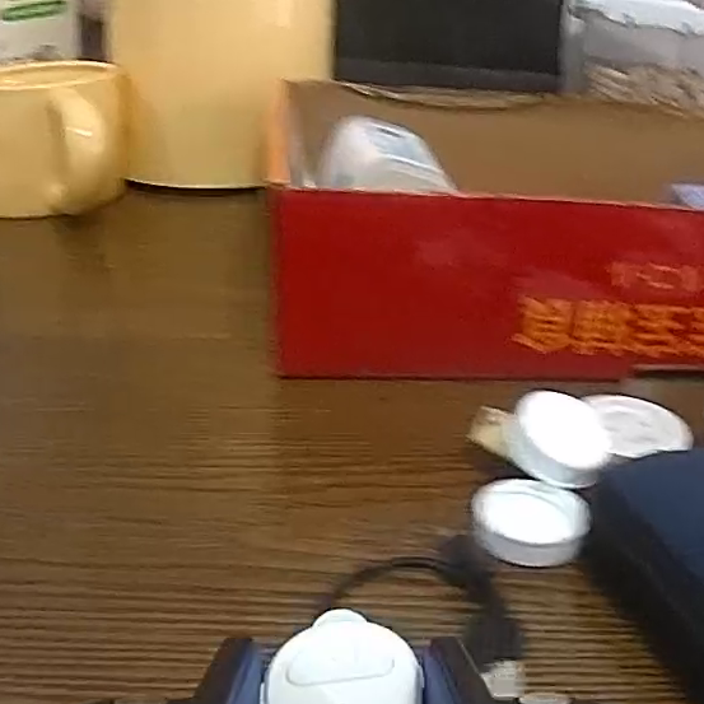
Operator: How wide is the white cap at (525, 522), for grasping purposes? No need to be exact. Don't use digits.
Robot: Three centimetres
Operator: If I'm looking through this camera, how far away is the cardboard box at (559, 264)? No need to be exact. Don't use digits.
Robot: Thirty-two centimetres
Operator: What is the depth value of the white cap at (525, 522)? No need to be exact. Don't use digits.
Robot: Twenty-five centimetres
